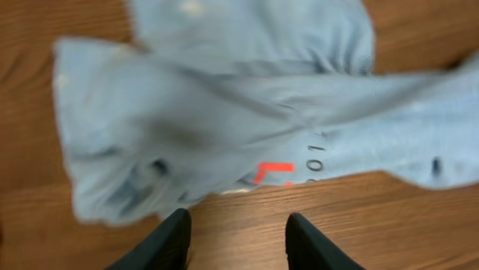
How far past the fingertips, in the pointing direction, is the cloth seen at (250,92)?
about 5.8 inches
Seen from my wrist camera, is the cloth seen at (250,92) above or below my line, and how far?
up: 0.4 inches
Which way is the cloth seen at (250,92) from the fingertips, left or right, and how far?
right: 0.4 inches
